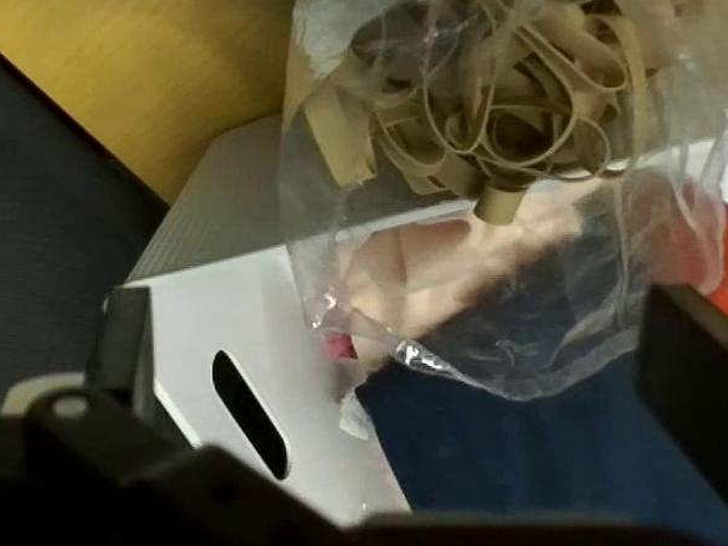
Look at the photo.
Prompt: Tell me the distance from the viewpoint to pixel (591,179).
Response: 33.4 cm

Prompt: Is pixel (348,100) nearer the camera than pixel (127,154) is? True or false?
Response: True

Prompt: distance camera pixel (38,280)
Response: 52.7 cm

Prompt: From where the camera sits, does pixel (596,442) lie nearer than pixel (45,415)? True or false?
Response: False

